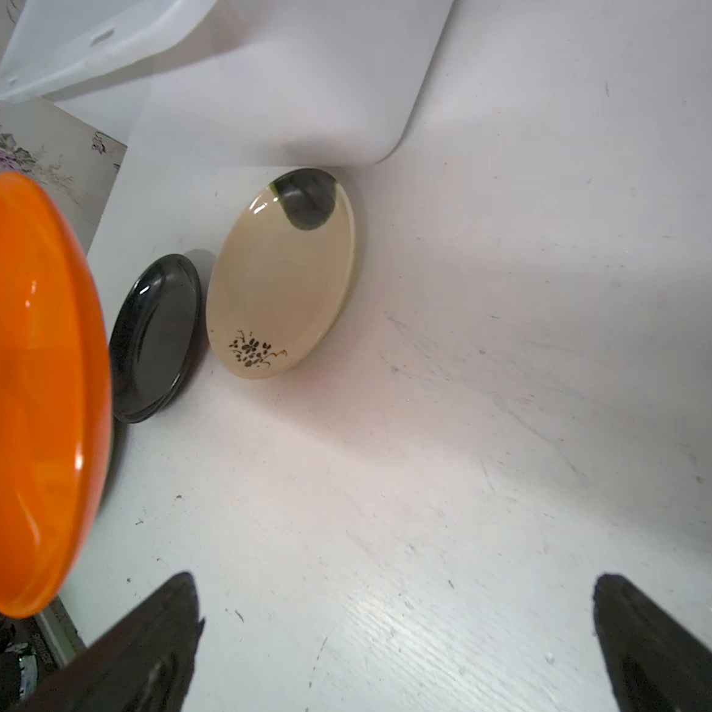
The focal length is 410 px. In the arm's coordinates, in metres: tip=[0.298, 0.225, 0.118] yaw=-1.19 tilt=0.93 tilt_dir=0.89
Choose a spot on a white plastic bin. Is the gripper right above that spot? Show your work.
White plastic bin: pixel (228, 82)
Going straight down, the gripper lands at: (522, 549)
Error right in the picture ≈ -0.113 m
Error up in the picture ≈ 0.229 m
Picture right, in the arm's axes = (cos(yaw), sin(yaw)) = (cos(-1.19), sin(-1.19)) = (0.372, -0.928)
Picture up, in the arm's axes = (-sin(yaw), cos(yaw)) = (0.928, 0.372)
Move = error right × picture right + error up × picture up = -0.113 × (0.372, -0.928) + 0.229 × (0.928, 0.372) = (0.170, 0.190) m
Goal = tip + move = (0.298, 0.225) + (0.170, 0.190) = (0.468, 0.415) m
Distance to move = √(0.170² + 0.190²) = 0.255 m
Lined up (within 0.02 m)? 0.255 ≥ 0.02, so no
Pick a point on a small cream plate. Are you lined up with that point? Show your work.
Small cream plate: pixel (281, 277)
Going straight down, the gripper lands at: (522, 549)
Error right in the picture ≈ -0.165 m
Error up in the picture ≈ 0.174 m
Picture right, in the arm's axes = (cos(yaw), sin(yaw)) = (cos(-1.19), sin(-1.19)) = (0.372, -0.928)
Picture up, in the arm's axes = (-sin(yaw), cos(yaw)) = (0.928, 0.372)
Move = error right × picture right + error up × picture up = -0.165 × (0.372, -0.928) + 0.174 × (0.928, 0.372) = (0.100, 0.218) m
Goal = tip + move = (0.298, 0.225) + (0.100, 0.218) = (0.398, 0.443) m
Distance to move = √(0.100² + 0.218²) = 0.240 m
Lined up (within 0.02 m)? 0.240 ≥ 0.02, so no
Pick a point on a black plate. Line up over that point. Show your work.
Black plate: pixel (155, 328)
Going straight down, the gripper lands at: (522, 549)
Error right in the picture ≈ -0.336 m
Error up in the picture ≈ 0.171 m
Picture right, in the arm's axes = (cos(yaw), sin(yaw)) = (cos(-1.19), sin(-1.19)) = (0.372, -0.928)
Picture up, in the arm's axes = (-sin(yaw), cos(yaw)) = (0.928, 0.372)
Move = error right × picture right + error up × picture up = -0.336 × (0.372, -0.928) + 0.171 × (0.928, 0.372) = (0.034, 0.375) m
Goal = tip + move = (0.298, 0.225) + (0.034, 0.375) = (0.332, 0.600) m
Distance to move = √(0.034² + 0.375²) = 0.377 m
Lined up already (within 0.02 m)? 0.377 ≥ 0.02, so no
